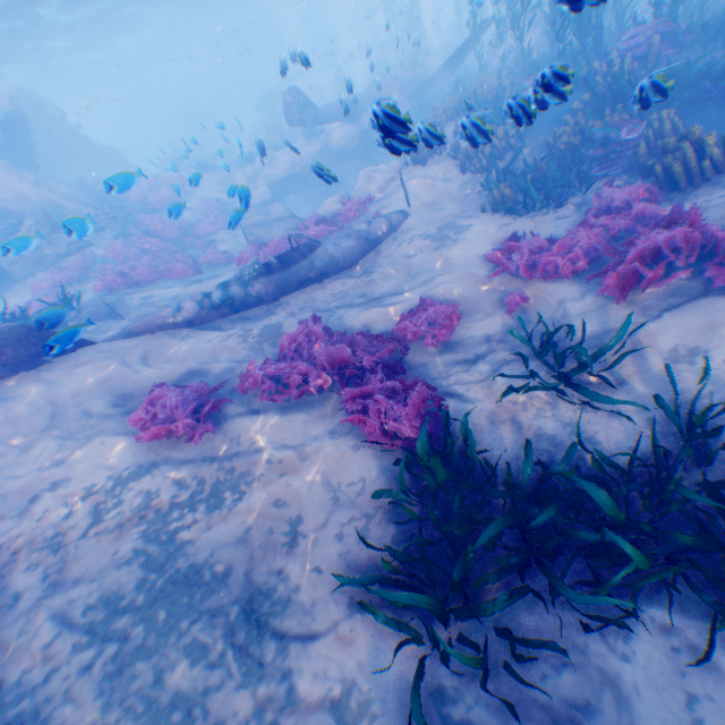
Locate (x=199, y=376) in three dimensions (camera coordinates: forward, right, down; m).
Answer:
(7.05, -3.16, 0.28)

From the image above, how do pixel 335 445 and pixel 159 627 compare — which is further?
pixel 335 445

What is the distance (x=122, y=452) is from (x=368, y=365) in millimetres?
4185

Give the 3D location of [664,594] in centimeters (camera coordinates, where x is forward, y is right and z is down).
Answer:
(324, 270, 207)

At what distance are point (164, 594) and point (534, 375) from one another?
5381mm

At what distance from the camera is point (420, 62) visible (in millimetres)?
20000

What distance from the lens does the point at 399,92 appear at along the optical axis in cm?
1881

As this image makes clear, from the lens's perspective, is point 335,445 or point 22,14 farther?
point 22,14

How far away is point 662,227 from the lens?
546 centimetres

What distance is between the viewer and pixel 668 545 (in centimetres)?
327

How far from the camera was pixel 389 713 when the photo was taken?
323 centimetres

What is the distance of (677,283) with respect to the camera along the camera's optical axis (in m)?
5.07

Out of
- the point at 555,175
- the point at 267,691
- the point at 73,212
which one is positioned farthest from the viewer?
the point at 73,212

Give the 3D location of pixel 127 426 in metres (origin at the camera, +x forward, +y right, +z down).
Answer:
(6.15, -3.99, 1.09)

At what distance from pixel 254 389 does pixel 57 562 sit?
3385mm

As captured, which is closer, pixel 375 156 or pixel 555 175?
pixel 555 175

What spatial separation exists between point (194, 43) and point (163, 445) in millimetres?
82153

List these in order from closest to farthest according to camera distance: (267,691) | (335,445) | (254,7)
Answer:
(267,691) → (335,445) → (254,7)

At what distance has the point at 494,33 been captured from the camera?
19.7 m

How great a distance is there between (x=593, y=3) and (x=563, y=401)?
4798mm

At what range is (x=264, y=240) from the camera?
12.8 meters

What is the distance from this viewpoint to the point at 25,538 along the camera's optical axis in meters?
5.05

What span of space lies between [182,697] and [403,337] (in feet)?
18.3
